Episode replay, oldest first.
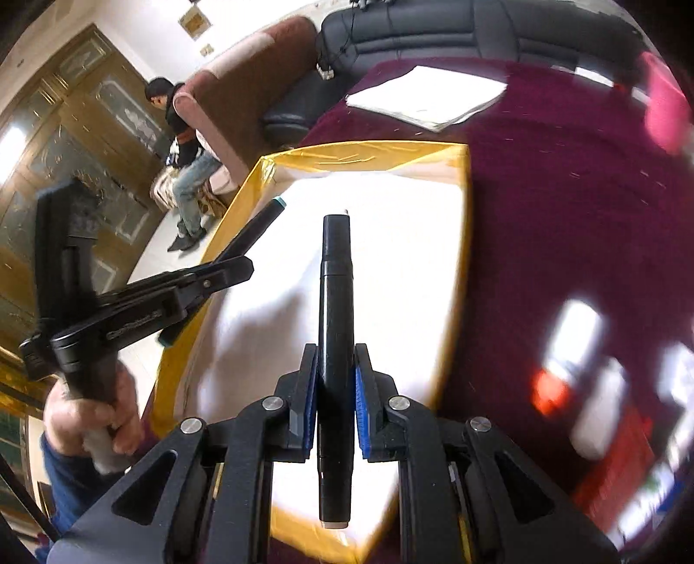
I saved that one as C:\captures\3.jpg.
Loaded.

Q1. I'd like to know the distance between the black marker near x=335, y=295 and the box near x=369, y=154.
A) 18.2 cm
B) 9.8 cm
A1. A) 18.2 cm

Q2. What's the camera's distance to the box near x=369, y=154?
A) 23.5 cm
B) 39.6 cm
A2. A) 23.5 cm

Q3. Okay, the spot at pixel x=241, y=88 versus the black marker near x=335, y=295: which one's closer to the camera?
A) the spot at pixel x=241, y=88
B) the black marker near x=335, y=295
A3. B) the black marker near x=335, y=295

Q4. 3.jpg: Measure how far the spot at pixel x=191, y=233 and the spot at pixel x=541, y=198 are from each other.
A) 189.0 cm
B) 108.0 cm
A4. A) 189.0 cm

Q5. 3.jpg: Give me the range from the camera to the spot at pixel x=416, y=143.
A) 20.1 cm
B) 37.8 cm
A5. A) 20.1 cm

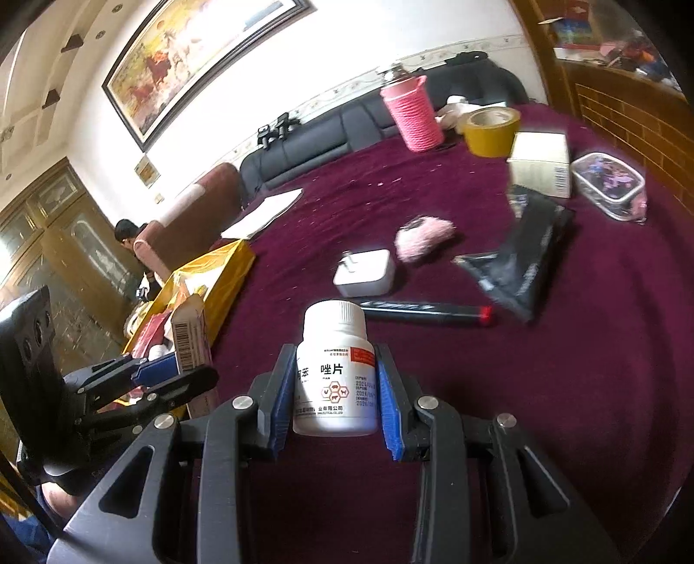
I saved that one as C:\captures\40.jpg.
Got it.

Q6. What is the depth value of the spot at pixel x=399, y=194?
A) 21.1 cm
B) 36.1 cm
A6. B) 36.1 cm

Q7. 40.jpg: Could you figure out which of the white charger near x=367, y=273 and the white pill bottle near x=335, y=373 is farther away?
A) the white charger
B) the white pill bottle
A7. A) the white charger

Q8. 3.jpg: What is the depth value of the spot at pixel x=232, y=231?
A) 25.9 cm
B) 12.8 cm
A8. A) 25.9 cm

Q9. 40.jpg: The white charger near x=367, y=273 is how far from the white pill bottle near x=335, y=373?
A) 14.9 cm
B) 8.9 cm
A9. A) 14.9 cm

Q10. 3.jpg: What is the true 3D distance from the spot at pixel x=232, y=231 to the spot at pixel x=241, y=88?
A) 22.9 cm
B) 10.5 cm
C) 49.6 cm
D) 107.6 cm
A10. D) 107.6 cm

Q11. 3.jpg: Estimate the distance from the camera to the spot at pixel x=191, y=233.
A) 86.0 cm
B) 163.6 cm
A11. B) 163.6 cm

